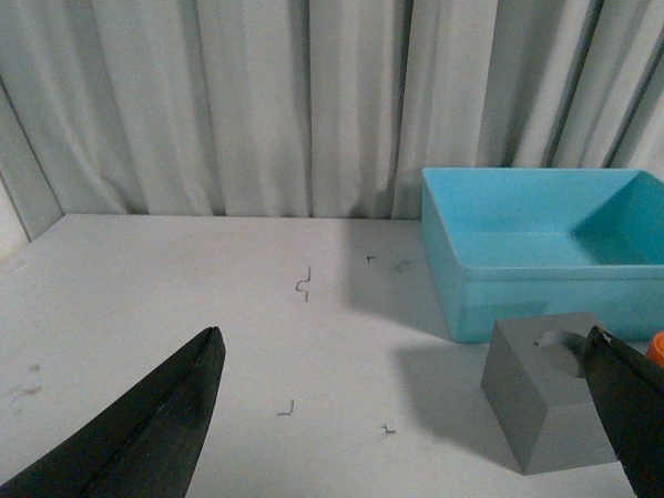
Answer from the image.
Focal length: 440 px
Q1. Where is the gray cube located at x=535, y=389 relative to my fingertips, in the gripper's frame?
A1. right: 12.0 cm, then down: 17.9 cm, then forward: 13.8 cm

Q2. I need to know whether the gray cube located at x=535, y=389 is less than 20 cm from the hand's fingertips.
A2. no

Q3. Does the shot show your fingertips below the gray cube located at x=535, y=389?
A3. no

